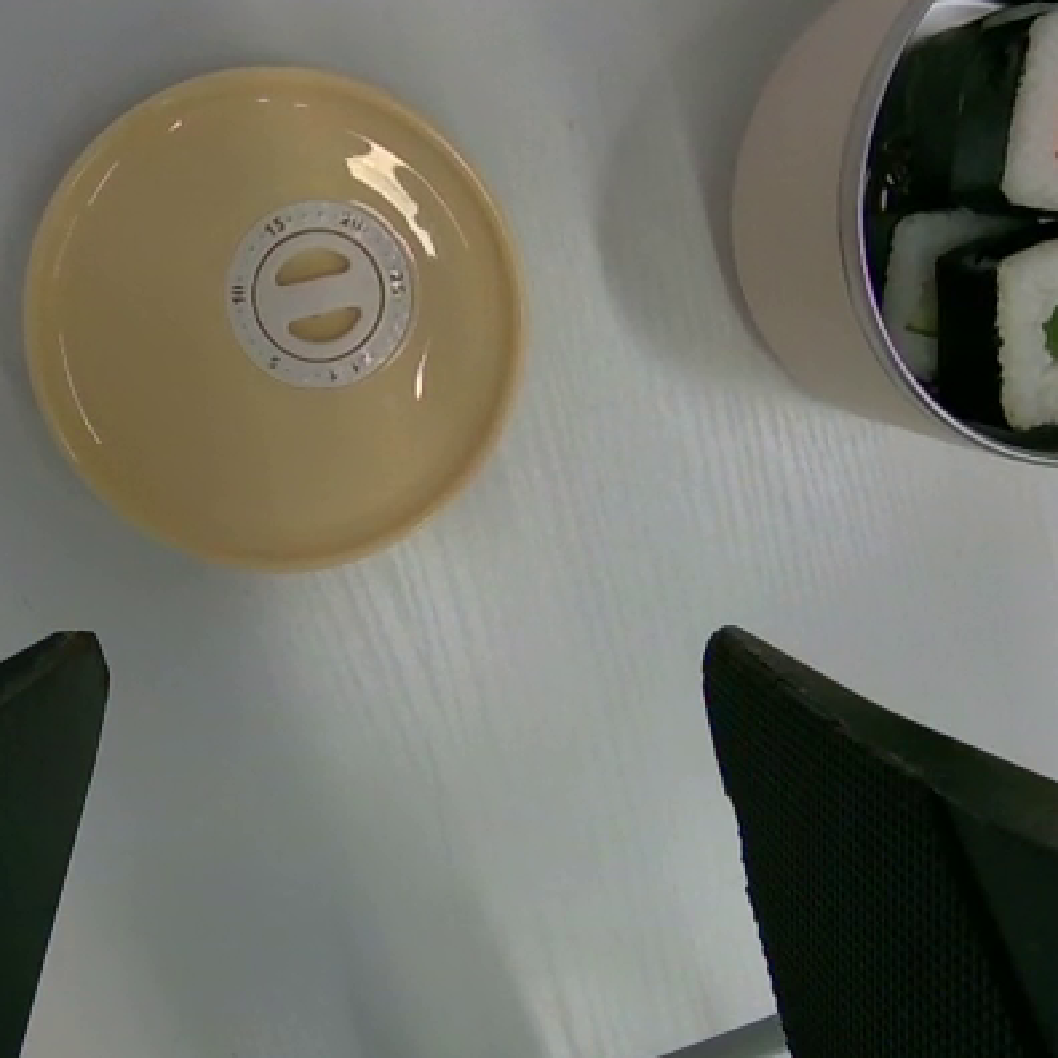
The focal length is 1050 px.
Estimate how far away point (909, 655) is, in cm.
29.8
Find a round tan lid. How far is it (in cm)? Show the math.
Pixel: (276, 287)
Edges: (96, 140), (450, 494)
Span in pixels = √((450 - 96)² + (494 - 140)²) = 501 px
Actual span ≈ 11.5 cm
Distance from the camera = focal length · actual span / span in pixels = 1050 · 11.5 / 501 = 24.1 cm
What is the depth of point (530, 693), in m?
0.284
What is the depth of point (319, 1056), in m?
0.303
